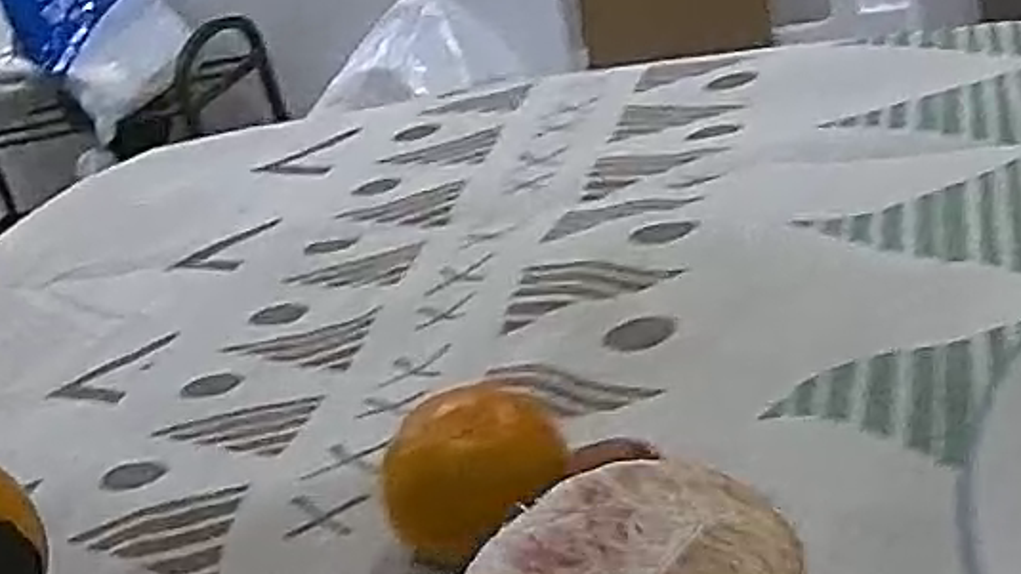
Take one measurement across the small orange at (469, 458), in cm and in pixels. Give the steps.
True size: about 4.1 cm
Edges: (392, 527), (536, 399)
Size in the image = sqrt((536 - 392)^2 + (527 - 399)^2) = 193 px
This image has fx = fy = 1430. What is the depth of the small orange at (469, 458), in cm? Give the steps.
Depth = focal length * true size / size in the image = 1430 * 4.1 / 193 = 30.4 cm
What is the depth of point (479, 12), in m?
1.909
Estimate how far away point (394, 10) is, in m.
1.793
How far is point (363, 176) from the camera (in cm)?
53.8
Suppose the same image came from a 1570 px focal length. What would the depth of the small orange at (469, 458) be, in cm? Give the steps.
Depth = focal length * true size / size in the image = 1570 * 4.1 / 193 = 33.4 cm
